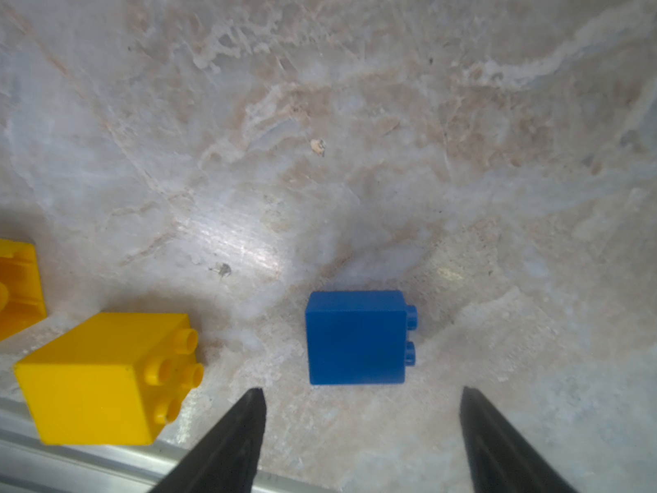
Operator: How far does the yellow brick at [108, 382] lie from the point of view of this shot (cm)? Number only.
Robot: 9.0
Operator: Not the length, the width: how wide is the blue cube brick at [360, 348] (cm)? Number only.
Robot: 3.8
